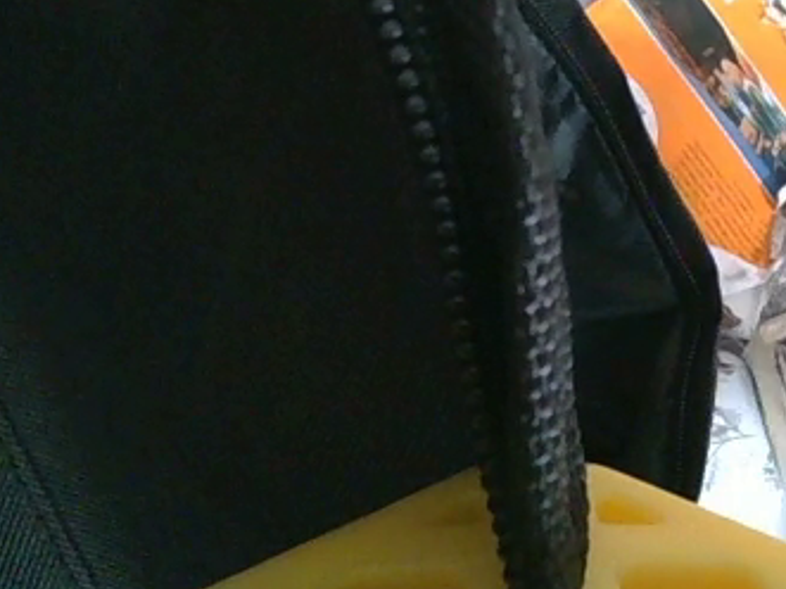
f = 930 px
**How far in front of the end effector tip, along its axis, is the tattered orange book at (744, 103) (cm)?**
37.5

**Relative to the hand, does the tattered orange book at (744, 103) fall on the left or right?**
right

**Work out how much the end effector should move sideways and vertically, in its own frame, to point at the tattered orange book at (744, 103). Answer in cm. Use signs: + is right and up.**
[11.1, -10.5]

